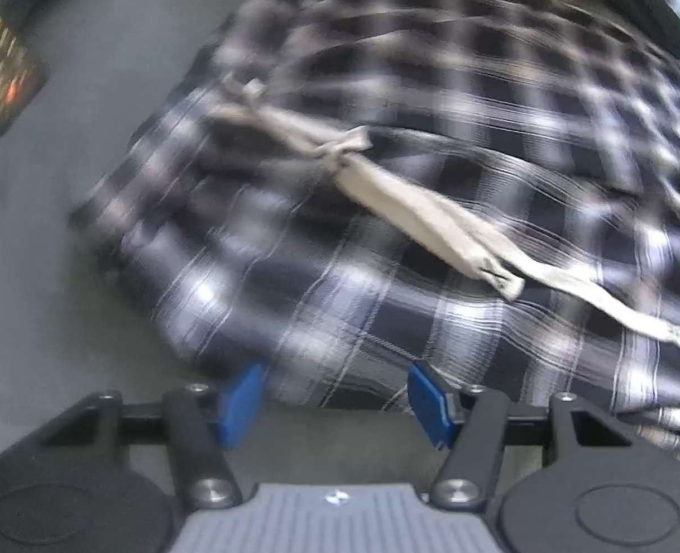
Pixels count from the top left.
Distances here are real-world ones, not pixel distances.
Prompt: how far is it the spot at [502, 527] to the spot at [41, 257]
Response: roughly 29.9 cm

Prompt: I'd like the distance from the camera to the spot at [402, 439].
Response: roughly 21.2 cm

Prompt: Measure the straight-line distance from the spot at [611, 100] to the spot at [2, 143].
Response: roughly 52.1 cm

